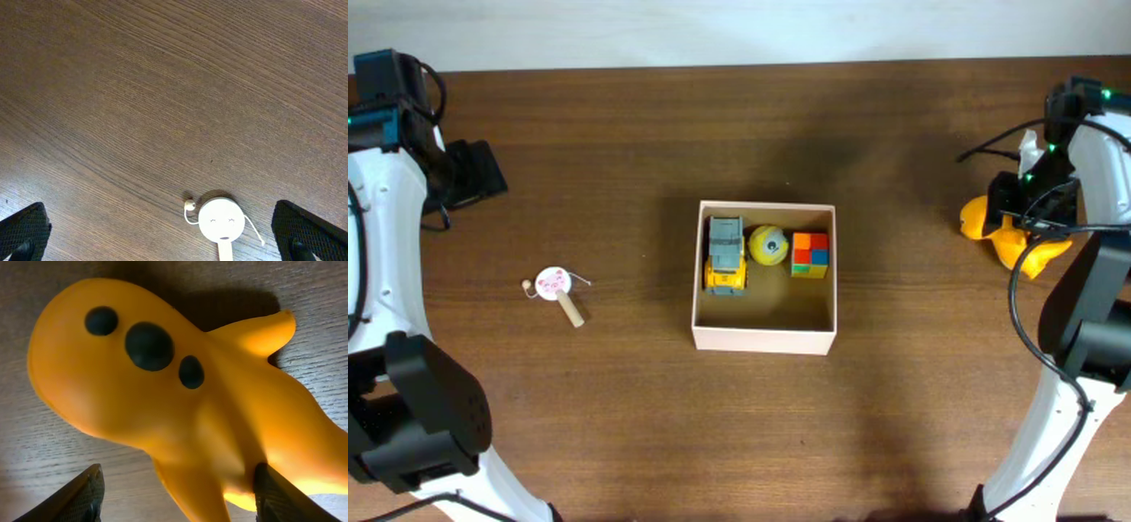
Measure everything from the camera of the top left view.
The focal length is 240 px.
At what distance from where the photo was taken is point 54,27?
0.851 feet

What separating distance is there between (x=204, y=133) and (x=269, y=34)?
127mm

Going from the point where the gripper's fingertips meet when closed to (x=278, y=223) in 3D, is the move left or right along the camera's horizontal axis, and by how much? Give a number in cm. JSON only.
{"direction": "right", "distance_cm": 4.6}

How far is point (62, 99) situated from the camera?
0.265m

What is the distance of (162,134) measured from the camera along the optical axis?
10.48 inches

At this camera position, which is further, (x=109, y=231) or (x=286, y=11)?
(x=109, y=231)

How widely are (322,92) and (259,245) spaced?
0.185m

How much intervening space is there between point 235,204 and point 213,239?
4.7cm

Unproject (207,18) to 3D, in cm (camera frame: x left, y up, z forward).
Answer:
(-3.6, 12.1, 25.6)

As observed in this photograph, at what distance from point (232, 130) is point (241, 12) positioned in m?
0.128

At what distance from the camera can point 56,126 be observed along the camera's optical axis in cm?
26.8

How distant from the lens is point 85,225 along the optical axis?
27.8 cm

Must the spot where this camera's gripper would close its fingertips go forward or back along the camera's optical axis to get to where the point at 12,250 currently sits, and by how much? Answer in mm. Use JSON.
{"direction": "back", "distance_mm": 24}

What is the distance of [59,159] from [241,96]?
22.1 centimetres

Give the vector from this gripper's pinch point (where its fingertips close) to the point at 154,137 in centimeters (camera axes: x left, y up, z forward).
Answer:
(1.7, 2.6, 17.2)

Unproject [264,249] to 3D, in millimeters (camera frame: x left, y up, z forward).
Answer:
(-104, -138, 274)

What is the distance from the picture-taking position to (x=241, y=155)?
0.266 m

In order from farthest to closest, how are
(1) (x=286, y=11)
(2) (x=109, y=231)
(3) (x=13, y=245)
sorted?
(2) (x=109, y=231) > (1) (x=286, y=11) > (3) (x=13, y=245)

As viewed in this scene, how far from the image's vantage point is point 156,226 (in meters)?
0.275

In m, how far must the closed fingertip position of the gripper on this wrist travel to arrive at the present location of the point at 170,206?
0.186

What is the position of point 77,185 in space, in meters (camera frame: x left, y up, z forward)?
(0.115, -0.066, 0.274)

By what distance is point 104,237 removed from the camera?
0.278 meters

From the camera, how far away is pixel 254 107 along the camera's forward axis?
26.2 centimetres

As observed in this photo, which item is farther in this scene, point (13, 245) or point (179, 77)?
point (179, 77)

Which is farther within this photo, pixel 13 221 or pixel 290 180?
pixel 290 180

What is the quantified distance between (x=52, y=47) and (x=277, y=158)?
0.283 m

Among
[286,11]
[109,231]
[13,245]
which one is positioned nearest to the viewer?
[13,245]
